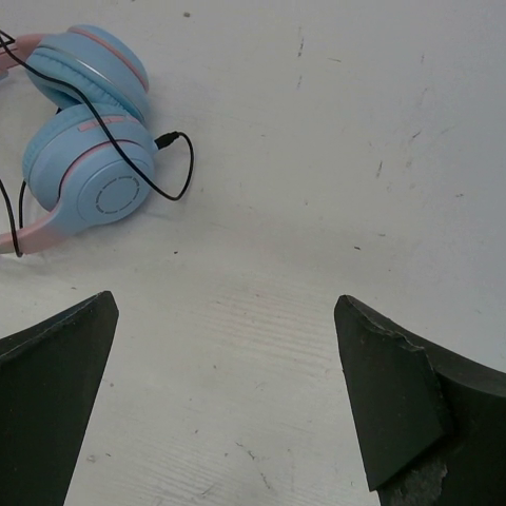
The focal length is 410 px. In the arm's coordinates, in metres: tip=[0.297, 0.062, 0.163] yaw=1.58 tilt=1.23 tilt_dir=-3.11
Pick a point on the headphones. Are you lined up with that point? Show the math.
Headphones: at (88, 160)
Where the gripper would land if lowered vertically: (242, 354)
Error right in the image: about -0.093 m
Error up in the image: about 0.107 m
Image right, in the arm's axes = (cos(yaw), sin(yaw)) = (cos(1.58), sin(1.58)) = (-0.009, 1.000)
Image up, in the arm's axes = (-sin(yaw), cos(yaw)) = (-1.000, -0.009)
Move = error right * image right + error up * image up = -0.093 * (-0.009, 1.000) + 0.107 * (-1.000, -0.009) = (-0.106, -0.094) m
New position = tip + move = (0.297, 0.062) + (-0.106, -0.094) = (0.191, -0.032) m
Length of the move = sqrt((-0.106)^2 + (-0.094)^2) = 0.142 m
Lined up (within 0.02 m)? 0.142 >= 0.02, so no
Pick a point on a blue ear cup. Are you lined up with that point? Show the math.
Blue ear cup: at (74, 57)
Where the gripper would land if lowered vertically: (242, 354)
Error right in the image: about -0.109 m
Error up in the image: about 0.181 m
Image right, in the arm's axes = (cos(yaw), sin(yaw)) = (cos(1.58), sin(1.58)) = (-0.009, 1.000)
Image up, in the arm's axes = (-sin(yaw), cos(yaw)) = (-1.000, -0.009)
Move = error right * image right + error up * image up = -0.109 * (-0.009, 1.000) + 0.181 * (-1.000, -0.009) = (-0.180, -0.111) m
New position = tip + move = (0.297, 0.062) + (-0.180, -0.111) = (0.117, -0.049) m
Length of the move = sqrt((-0.180)^2 + (-0.111)^2) = 0.211 m
Lined up (within 0.02 m)? 0.211 >= 0.02, so no
